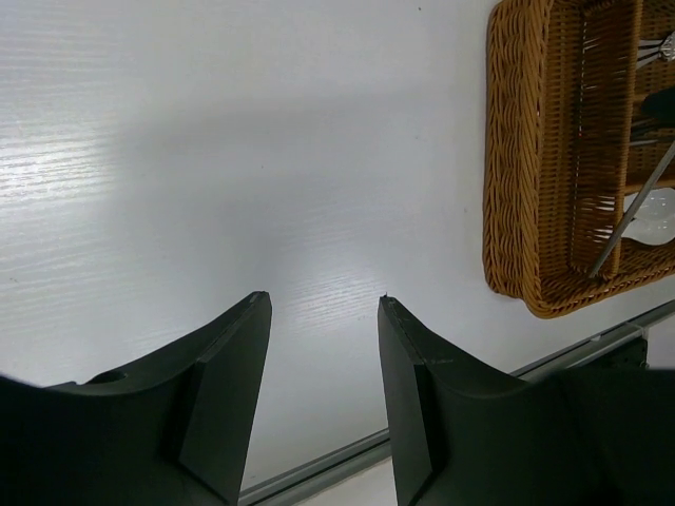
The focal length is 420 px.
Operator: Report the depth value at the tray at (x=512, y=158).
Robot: approx. 35.0cm
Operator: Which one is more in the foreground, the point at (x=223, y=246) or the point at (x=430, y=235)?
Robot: the point at (x=223, y=246)
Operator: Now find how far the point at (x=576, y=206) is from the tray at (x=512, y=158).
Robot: approx. 13.5cm
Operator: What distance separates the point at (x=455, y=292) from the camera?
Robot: approx. 40.1cm
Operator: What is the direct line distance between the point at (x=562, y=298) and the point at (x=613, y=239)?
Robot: approx. 7.9cm
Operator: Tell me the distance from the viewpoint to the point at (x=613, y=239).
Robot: approx. 40.0cm
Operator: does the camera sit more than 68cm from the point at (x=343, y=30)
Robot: no
